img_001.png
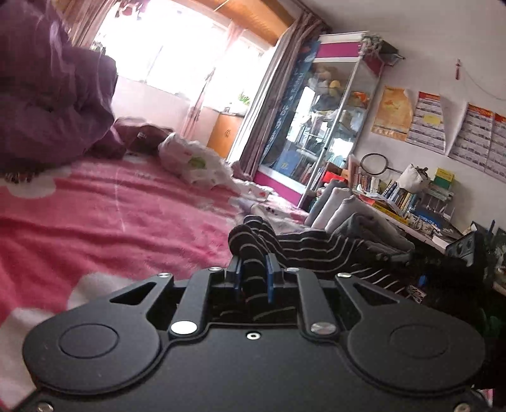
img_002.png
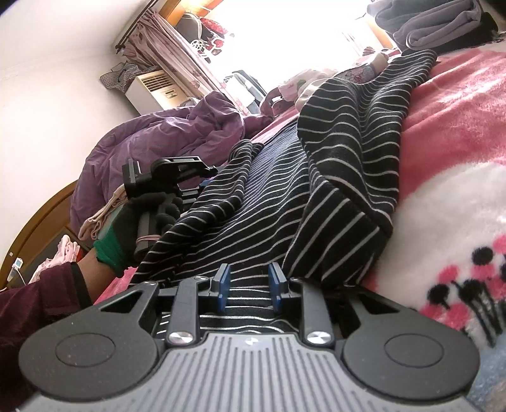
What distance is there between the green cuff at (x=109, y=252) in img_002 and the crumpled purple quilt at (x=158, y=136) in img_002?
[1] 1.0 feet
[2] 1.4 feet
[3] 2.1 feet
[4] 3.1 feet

[3]

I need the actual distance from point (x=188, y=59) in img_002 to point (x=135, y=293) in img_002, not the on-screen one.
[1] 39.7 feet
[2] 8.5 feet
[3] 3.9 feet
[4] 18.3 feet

[2]

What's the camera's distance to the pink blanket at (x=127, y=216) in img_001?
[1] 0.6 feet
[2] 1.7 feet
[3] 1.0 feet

[3]

